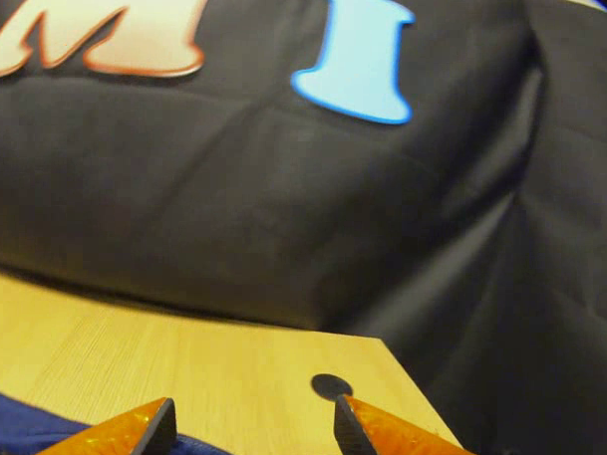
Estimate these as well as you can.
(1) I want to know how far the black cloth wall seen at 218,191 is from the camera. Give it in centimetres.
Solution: around 36.4 centimeters
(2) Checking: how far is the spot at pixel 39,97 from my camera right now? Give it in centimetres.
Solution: around 25.7 centimeters
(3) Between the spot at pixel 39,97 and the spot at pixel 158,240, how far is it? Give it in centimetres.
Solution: around 27.2 centimeters
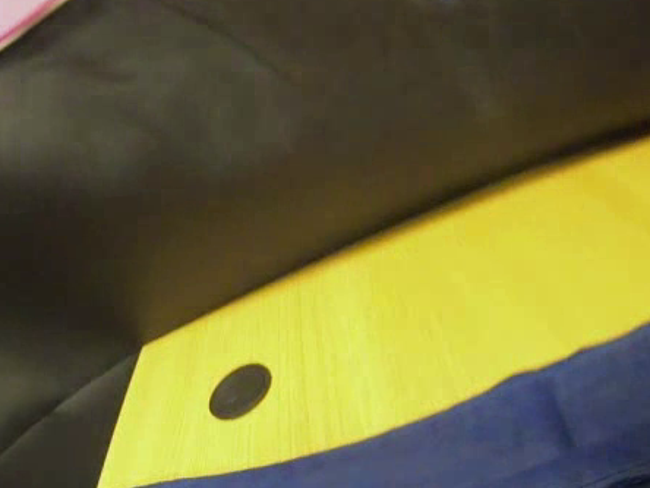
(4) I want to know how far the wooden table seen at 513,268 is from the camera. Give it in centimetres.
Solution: around 30.0 centimeters
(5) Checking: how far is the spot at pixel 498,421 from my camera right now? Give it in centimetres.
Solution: around 19.7 centimeters
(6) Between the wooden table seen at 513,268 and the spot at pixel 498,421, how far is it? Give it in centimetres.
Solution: around 13.5 centimeters
